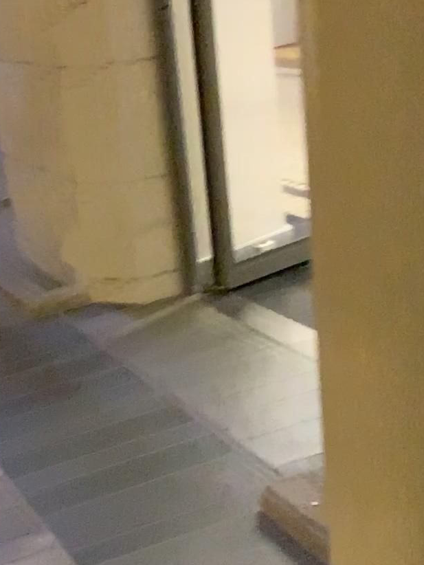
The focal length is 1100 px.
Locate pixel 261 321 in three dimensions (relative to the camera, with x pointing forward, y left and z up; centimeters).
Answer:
(407, -18, -14)

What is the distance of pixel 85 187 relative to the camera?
14.4 feet

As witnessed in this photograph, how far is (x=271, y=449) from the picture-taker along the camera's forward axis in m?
3.05

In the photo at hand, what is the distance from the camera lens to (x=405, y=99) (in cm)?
149

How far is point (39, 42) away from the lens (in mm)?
4272

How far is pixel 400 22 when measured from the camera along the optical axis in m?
1.44

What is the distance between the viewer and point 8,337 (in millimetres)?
4183

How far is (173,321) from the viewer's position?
4.16 metres

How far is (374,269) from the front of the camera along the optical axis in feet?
5.18

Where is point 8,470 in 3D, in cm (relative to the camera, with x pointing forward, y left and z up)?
(307, 58, -54)

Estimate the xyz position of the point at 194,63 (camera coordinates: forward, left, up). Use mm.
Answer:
(4216, 71, 823)

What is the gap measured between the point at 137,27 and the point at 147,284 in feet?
3.24

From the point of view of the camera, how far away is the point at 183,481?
9.62 feet
